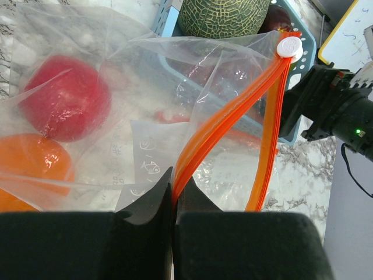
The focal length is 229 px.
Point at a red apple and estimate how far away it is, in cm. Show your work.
Pixel: (64, 99)
Opposite edges: (41, 133), (93, 67)
Apparent size = √((93 − 41)² + (133 − 67)²) = 84 px
True size ≈ 9.5 cm
Distance from the camera = focal length × true size / apparent size = 229 × 9.5 / 84 = 25.9 cm
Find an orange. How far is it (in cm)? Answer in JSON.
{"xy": [32, 166], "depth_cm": 23.2}
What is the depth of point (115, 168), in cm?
29.5
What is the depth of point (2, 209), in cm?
22.4
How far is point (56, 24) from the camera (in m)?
0.248
